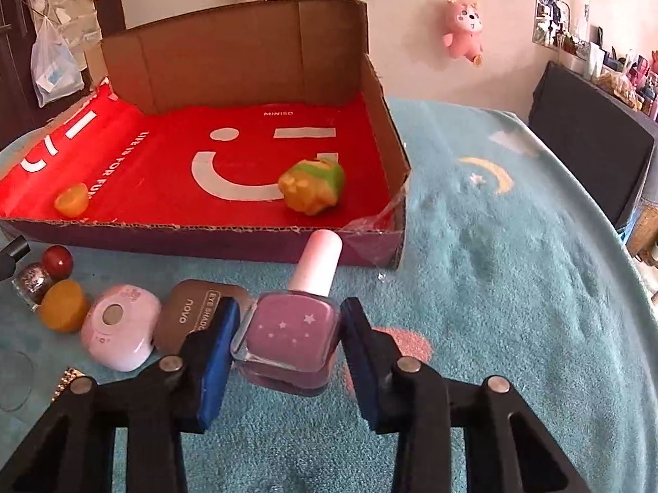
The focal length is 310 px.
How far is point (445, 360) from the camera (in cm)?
13.6
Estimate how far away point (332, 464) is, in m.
0.10
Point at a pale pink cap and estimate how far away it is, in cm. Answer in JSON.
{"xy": [313, 274], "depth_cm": 12.7}
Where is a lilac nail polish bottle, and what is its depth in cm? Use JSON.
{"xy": [286, 340], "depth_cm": 10.3}
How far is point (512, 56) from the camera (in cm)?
85.6
